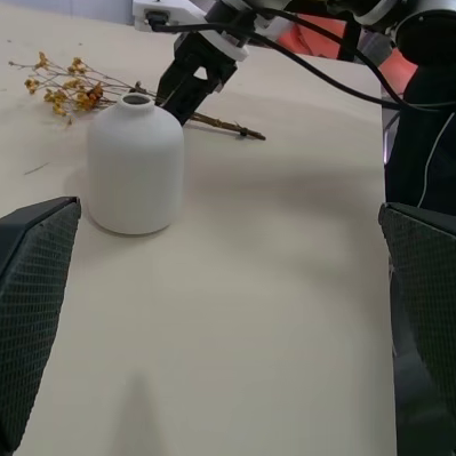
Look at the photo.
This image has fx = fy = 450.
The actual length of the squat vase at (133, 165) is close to 10 cm.
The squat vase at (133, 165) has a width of 7 cm.
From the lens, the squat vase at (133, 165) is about 31 cm away.
